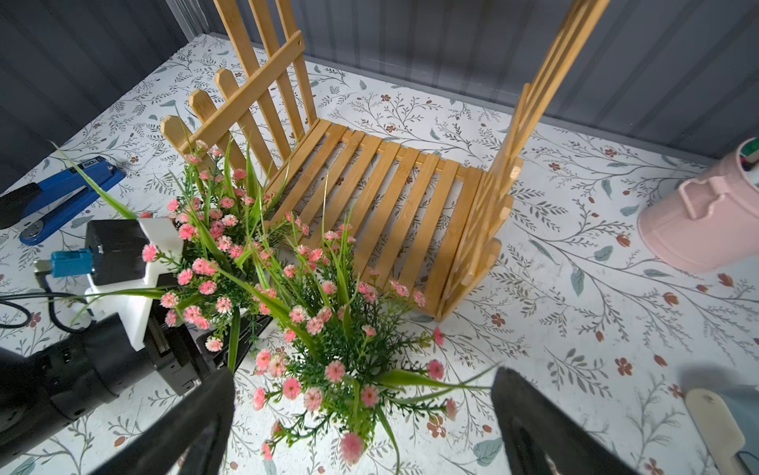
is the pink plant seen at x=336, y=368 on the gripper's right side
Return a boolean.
false
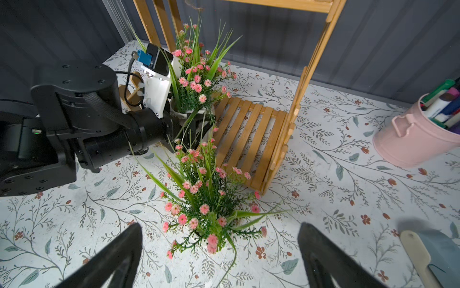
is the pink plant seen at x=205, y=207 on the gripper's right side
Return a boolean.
false
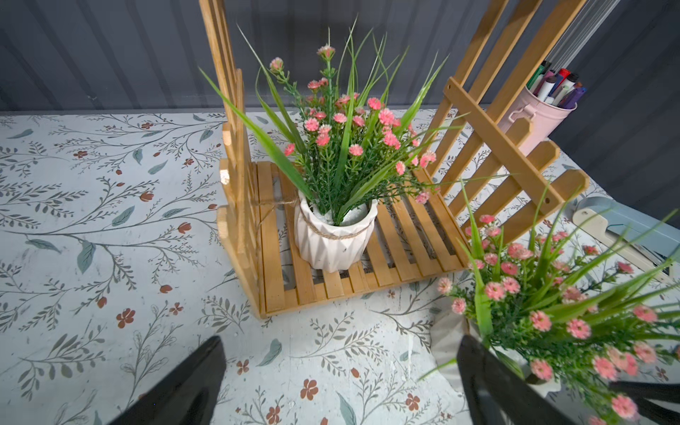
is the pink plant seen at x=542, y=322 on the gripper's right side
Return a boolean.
true
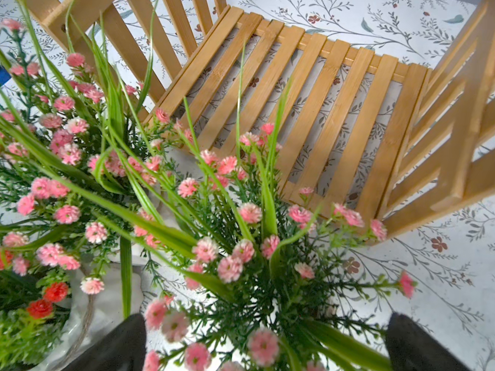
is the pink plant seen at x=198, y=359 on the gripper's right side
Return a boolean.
false
